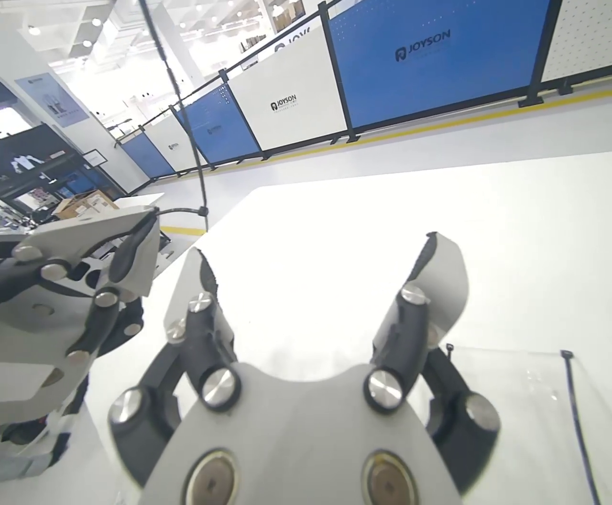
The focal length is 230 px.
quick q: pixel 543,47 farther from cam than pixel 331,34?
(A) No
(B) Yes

(A)

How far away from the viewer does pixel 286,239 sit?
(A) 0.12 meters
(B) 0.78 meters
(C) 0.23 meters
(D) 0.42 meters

(D)

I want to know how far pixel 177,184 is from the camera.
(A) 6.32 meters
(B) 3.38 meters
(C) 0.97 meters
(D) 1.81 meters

(B)

